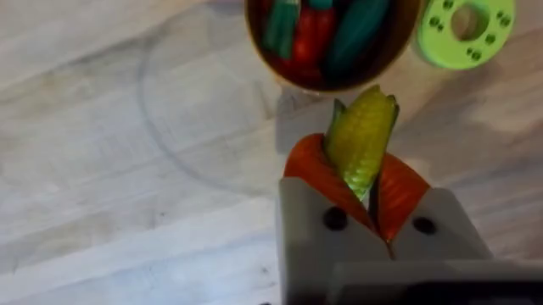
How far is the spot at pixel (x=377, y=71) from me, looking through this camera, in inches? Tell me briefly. About 11.4 in from the camera.
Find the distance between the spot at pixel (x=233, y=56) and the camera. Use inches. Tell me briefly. Depth: 14.3 in.
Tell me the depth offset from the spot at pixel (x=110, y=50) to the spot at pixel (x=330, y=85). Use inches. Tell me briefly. Approximately -2.3 in.
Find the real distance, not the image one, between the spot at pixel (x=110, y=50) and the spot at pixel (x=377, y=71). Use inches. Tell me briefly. Around 12.0 in.
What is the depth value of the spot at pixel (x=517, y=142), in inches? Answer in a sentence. The depth is 14.3 in.
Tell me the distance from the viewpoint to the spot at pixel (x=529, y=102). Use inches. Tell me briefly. Close to 14.0 in.
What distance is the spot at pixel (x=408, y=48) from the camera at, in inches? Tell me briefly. Roughly 13.9 in from the viewpoint.
